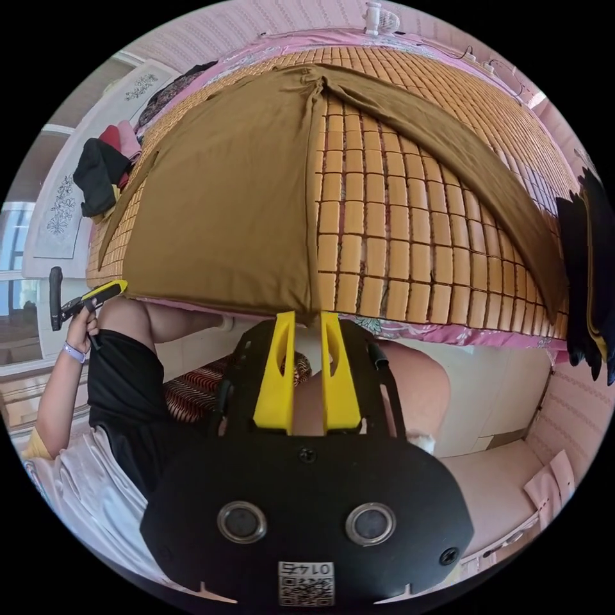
the spot at pixel (174, 236) camera range	23.6cm
range the spot at pixel (440, 201) to the spot at pixel (174, 236)	38.5cm
3D distance between the spot at pixel (163, 261) and the spot at pixel (241, 191)	18.4cm
distance camera to the spot at pixel (205, 408)	31.1cm
camera-to-spot at pixel (241, 191) distance	19.9cm
spatial distance the spot at pixel (205, 408) to the spot at pixel (199, 352)	72.1cm
